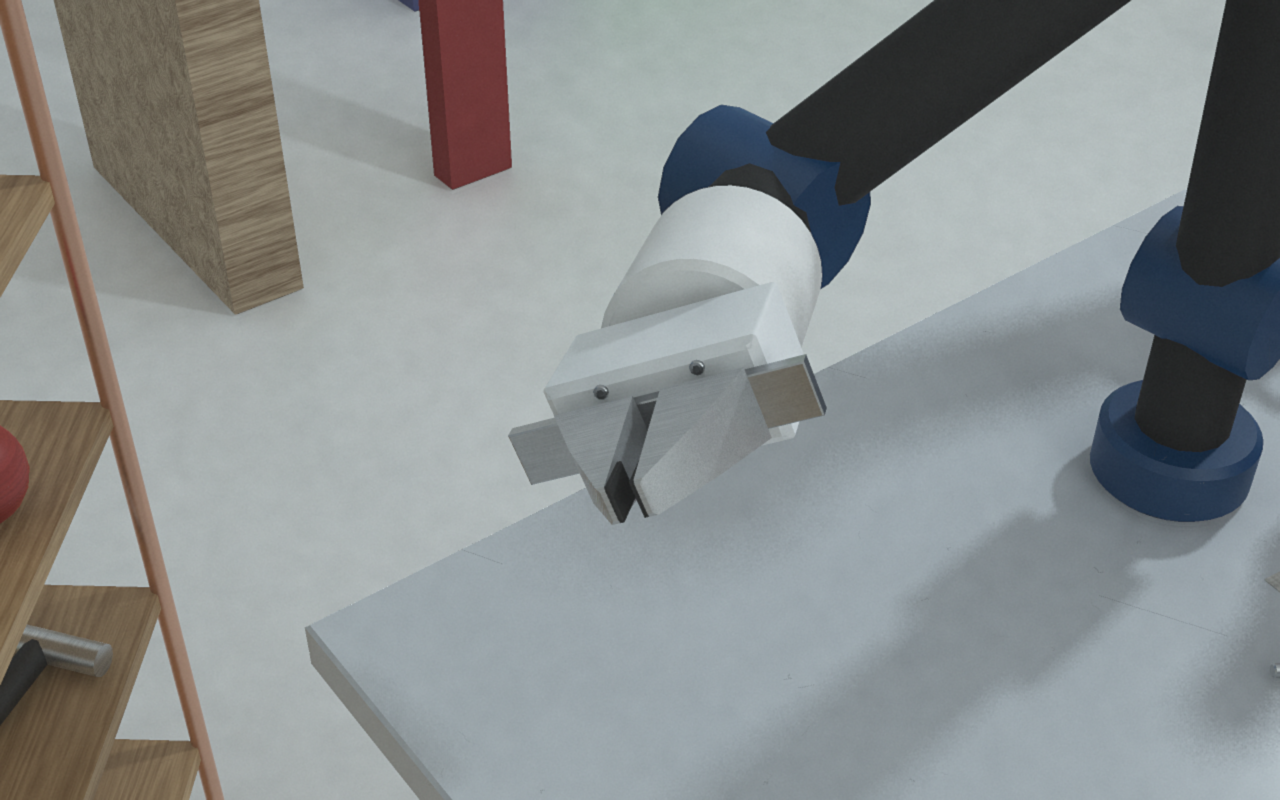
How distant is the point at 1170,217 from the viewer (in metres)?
0.762

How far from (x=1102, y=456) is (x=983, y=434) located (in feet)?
0.221

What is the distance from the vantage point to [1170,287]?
75.0 centimetres

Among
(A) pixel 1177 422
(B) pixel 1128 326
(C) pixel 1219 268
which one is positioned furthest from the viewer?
(B) pixel 1128 326

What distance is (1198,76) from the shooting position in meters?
2.953

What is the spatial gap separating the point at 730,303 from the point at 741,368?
0.136 ft

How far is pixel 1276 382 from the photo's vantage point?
898 mm

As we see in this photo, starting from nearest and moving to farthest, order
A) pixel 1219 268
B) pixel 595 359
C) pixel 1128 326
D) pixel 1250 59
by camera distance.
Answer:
pixel 595 359 → pixel 1250 59 → pixel 1219 268 → pixel 1128 326

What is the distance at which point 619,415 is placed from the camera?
0.511m

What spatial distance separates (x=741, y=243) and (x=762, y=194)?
46mm

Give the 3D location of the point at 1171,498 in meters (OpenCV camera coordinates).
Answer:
(0.261, 0.048, 0.798)

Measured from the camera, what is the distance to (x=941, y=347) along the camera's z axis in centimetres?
92.2

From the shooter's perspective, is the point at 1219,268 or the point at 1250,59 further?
the point at 1219,268

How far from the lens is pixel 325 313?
7.801 ft

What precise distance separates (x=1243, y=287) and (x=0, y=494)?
0.799 metres

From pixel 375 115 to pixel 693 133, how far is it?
88.24 inches

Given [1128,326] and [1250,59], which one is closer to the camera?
[1250,59]

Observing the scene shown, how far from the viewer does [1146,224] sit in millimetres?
1022

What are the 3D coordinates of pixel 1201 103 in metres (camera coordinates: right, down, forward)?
(0.992, -0.524, 2.875)

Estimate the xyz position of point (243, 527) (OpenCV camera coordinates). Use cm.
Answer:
(-49.4, 15.9, 202.5)

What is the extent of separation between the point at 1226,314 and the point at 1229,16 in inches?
5.46

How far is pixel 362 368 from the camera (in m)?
2.276
